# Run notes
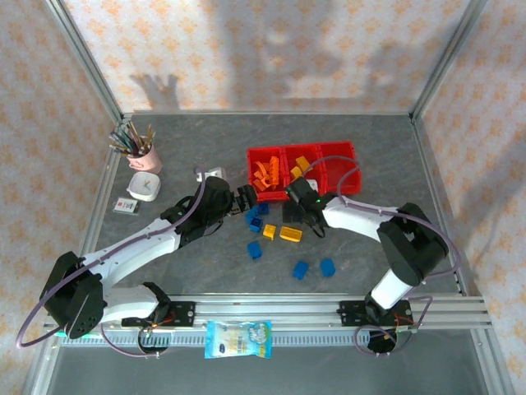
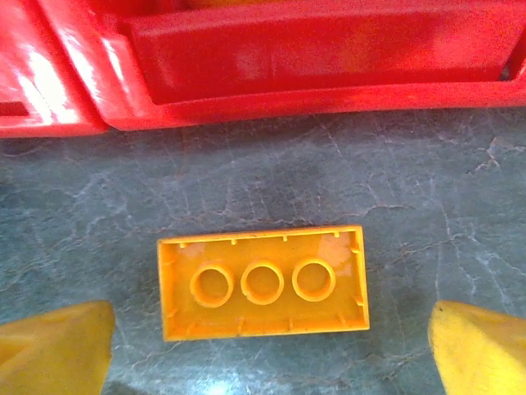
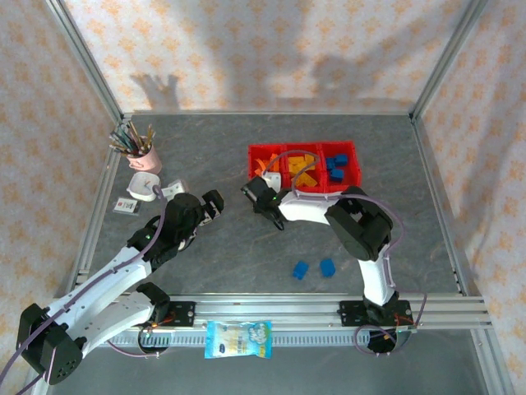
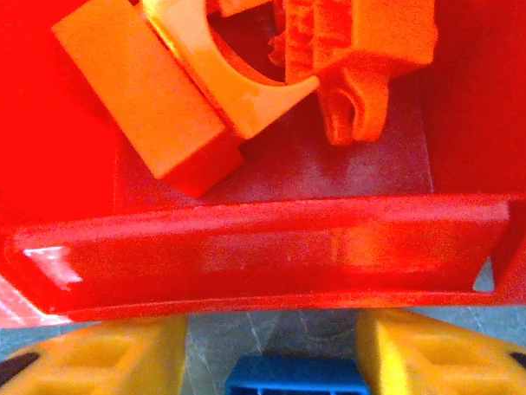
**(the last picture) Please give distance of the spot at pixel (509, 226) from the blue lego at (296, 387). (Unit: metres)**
About 0.055 m.

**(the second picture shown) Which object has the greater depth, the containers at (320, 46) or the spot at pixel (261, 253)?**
The spot at pixel (261, 253).

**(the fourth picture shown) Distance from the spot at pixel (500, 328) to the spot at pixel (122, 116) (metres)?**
About 0.114 m.

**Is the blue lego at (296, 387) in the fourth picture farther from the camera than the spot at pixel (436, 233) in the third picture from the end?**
No.

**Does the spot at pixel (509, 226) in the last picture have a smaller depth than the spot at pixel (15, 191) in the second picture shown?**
Yes.

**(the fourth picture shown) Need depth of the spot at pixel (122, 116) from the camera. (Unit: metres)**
About 0.076 m.

